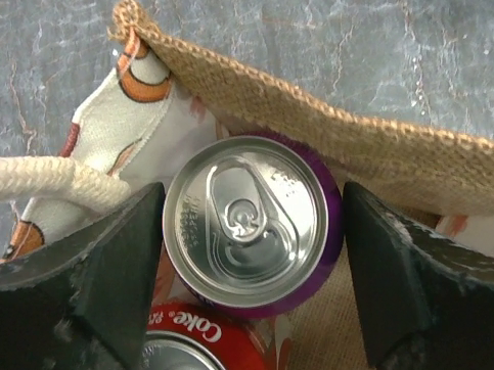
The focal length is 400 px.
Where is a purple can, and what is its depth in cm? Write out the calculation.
Pixel: (252, 225)
Endpoints: (247, 136), (258, 316)
Size in the image = √((258 − 247)² + (316 − 136)²) = 180 px
Real size ≈ 5.7 cm
Distance = focal length × real size ÷ size in the image = 400 × 5.7 ÷ 180 = 12.7 cm
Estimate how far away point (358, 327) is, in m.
0.215
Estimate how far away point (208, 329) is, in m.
0.127
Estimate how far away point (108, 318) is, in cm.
8.9
